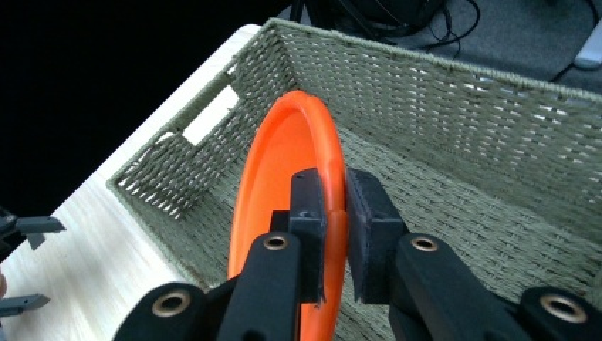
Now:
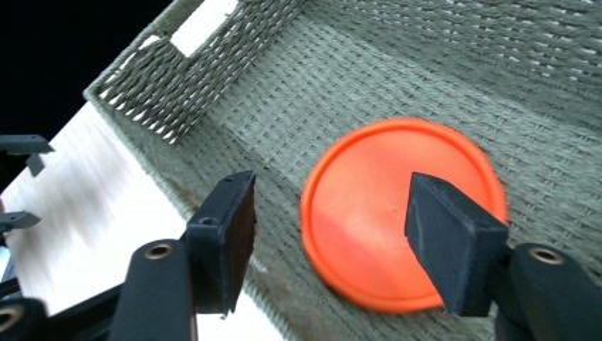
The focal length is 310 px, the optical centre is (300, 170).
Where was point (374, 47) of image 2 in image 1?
[354, 134]
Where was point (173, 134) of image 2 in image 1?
[178, 210]
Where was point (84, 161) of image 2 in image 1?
[87, 233]
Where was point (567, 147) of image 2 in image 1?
[515, 224]
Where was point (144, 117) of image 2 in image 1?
[154, 198]
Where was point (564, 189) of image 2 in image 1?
[516, 261]
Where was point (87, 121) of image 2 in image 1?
[90, 193]
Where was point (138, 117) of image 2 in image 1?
[149, 198]
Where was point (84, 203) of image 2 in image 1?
[86, 277]
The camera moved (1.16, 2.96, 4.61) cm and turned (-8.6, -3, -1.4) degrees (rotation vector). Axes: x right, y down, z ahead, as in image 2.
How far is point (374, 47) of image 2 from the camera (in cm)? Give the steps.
Match in image 1: (354, 134)
Lens distortion: small
Without the rotation = (354, 134) rotated by (8.6, 3, 1.4) degrees = (374, 87)
Parallax in y = 87 - 47 = 40 px
Pixels from centre = 87 - 170 = -83 px
Depth = (focal length * move down - pixels from centre * move ahead) / parallax = (310 * 2.96 - (-83) * 4.61) / 40 = (917.6 - (-382.63)) / 40 = 1300.23 / 40 = 32.5 cm
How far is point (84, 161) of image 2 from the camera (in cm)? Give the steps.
Match in image 1: (87, 233)
Lens distortion: small
Without the rotation = (87, 233) rotated by (8.6, 3, 1.4) degrees = (113, 180)
Parallax in x = 113 - 84 = 29 px
Pixels from centre = 113 - 300 = -187 px
Depth = (focal length * move right - pixels from centre * move ahead) / parallax = (310 * 1.16 - (-187) * 4.61) / 29 = (359.6 - (-862.07)) / 29 = 1221.67 / 29 = 42.1 cm
